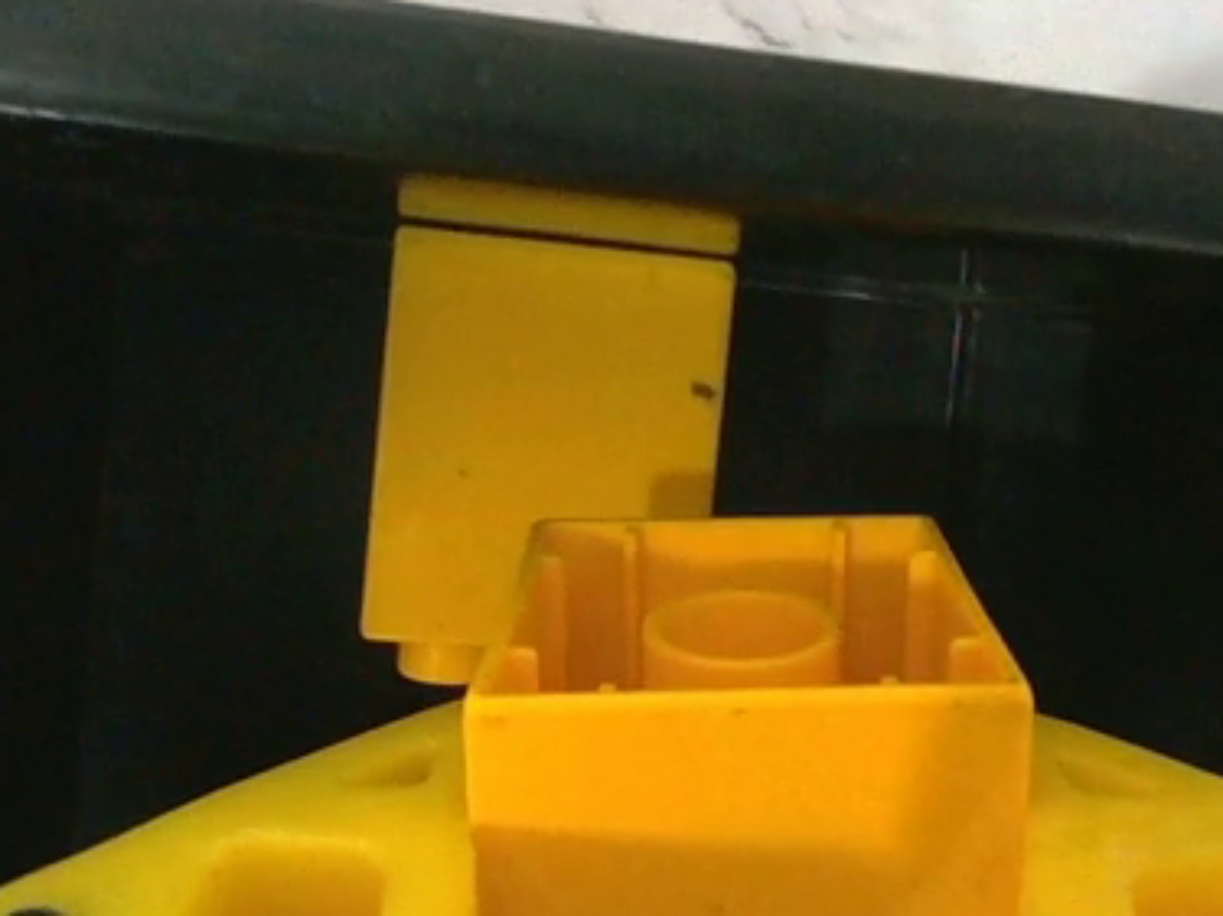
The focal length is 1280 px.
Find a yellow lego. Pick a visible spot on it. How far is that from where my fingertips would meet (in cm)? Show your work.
Where the fingertips would meet: pixel (748, 787), depth ≈ 9.5 cm
Yellow lego: pixel (741, 852), depth ≈ 7.0 cm
Forward = object depth - fingertip depth = 7.0 - 9.5 = -2.5 cm
Right of the fingertips ≈ -0.1 cm
Down from the fingertips ≈ -0.4 cm
Straight-line distance = sqrt(forward^2 + right^2 + down^2) = sqrt((-2.5)^2 + (-0.1)^2 + (-0.4)^2) = 2.5 cm
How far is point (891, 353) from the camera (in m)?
0.156
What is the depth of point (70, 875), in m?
0.069
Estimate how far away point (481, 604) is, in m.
0.119
